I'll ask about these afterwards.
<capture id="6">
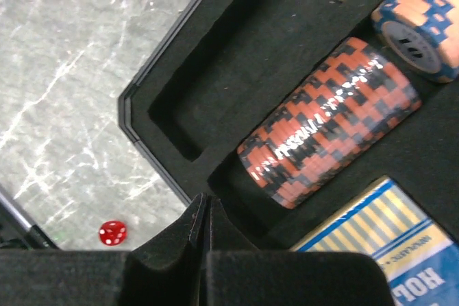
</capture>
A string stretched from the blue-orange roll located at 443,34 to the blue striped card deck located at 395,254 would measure 0.081 m.
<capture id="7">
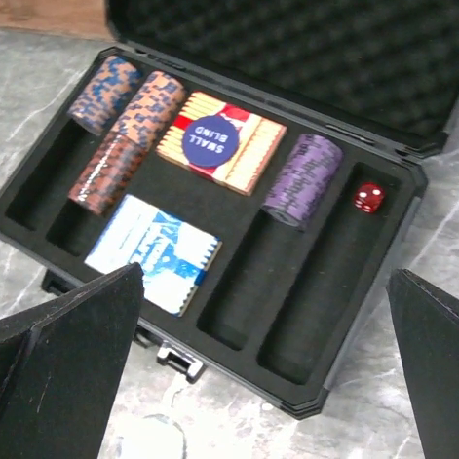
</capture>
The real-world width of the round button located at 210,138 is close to 0.048 m.
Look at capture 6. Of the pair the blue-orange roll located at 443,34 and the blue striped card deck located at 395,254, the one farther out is the blue striped card deck.
